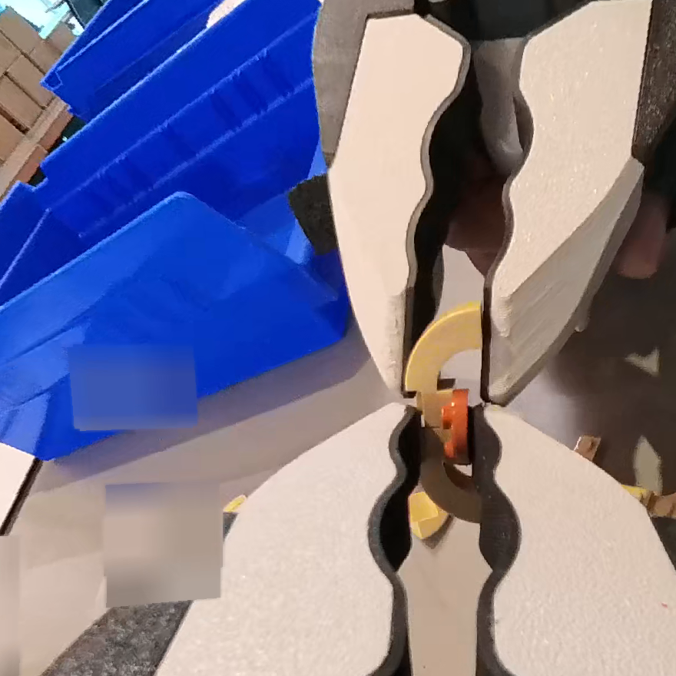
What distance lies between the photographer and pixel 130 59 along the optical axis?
2.256 feet

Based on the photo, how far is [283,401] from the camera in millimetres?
328

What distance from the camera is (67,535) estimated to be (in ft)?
1.257

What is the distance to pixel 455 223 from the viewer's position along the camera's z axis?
0.634ft

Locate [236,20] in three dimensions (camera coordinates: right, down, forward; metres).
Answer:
(-0.050, -0.178, 0.430)

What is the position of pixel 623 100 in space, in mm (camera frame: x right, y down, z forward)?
(61, -47, 132)

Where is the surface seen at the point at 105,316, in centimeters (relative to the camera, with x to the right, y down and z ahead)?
(-10.5, -0.4, 33.1)

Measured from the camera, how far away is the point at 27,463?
1.581 feet

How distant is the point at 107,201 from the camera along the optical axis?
540mm

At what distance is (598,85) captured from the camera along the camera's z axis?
0.136 meters

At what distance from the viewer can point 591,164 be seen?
0.128 metres

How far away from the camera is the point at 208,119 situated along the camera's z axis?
1.561 ft
